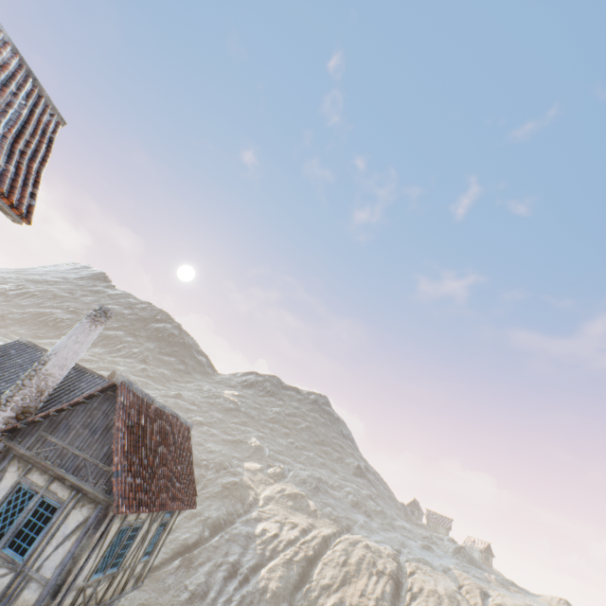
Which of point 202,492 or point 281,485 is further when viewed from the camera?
point 281,485

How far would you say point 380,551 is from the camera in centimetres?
4075

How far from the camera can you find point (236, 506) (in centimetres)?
4128

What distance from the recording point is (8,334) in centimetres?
6156

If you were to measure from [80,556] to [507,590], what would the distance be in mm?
65716

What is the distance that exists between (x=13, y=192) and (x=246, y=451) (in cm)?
6686

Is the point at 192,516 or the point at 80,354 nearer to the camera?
the point at 80,354

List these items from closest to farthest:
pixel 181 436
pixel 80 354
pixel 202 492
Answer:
pixel 80 354 → pixel 181 436 → pixel 202 492

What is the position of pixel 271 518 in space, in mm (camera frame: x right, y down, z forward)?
(-4367, 29659, 41719)

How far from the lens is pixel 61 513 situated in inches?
333

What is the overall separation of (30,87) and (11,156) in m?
2.56

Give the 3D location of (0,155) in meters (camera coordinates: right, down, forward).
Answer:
(-4.93, -2.40, 4.94)

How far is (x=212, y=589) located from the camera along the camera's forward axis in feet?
89.9

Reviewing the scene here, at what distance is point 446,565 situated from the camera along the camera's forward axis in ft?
153

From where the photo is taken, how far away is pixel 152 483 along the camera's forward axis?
34.8 ft

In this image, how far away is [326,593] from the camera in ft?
103

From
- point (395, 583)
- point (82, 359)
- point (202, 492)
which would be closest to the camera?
point (395, 583)

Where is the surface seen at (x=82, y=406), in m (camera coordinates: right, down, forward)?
(-7.21, 3.40, 9.93)

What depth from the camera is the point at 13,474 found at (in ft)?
29.5

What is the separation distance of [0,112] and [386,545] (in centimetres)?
5856

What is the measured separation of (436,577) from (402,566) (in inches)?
167

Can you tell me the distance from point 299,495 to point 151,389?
44913 mm

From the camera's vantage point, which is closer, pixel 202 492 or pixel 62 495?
pixel 62 495
